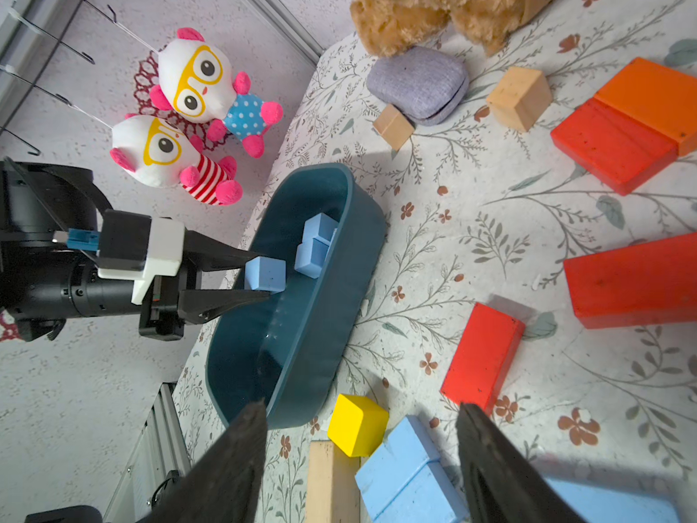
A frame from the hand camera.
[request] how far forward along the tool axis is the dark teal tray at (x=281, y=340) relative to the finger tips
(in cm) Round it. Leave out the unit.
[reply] 22
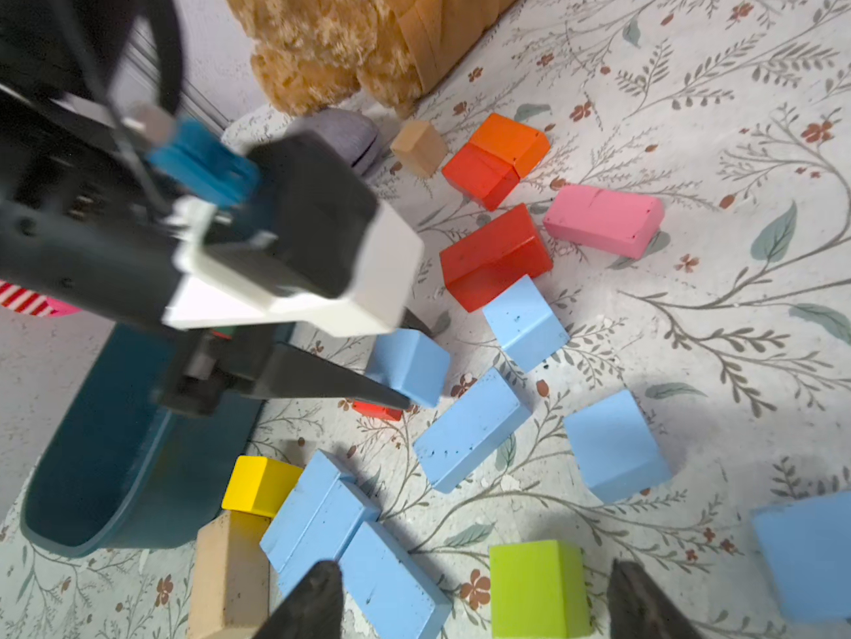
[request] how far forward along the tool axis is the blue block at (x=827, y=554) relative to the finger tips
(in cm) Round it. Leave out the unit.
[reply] 3
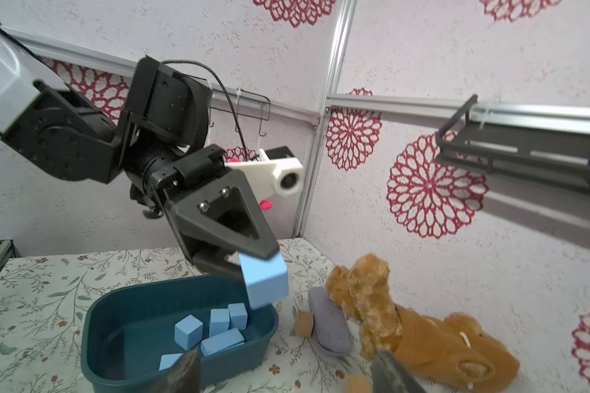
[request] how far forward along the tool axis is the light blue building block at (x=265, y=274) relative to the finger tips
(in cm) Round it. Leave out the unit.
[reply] 8
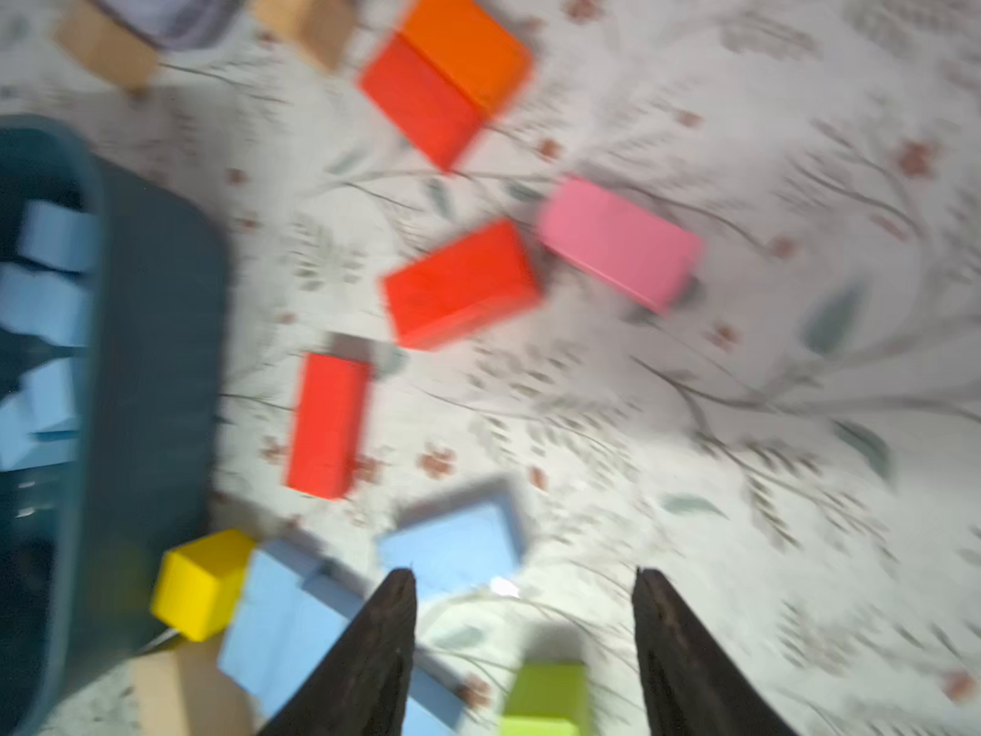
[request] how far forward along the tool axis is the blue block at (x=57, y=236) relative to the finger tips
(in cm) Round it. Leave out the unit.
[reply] 15
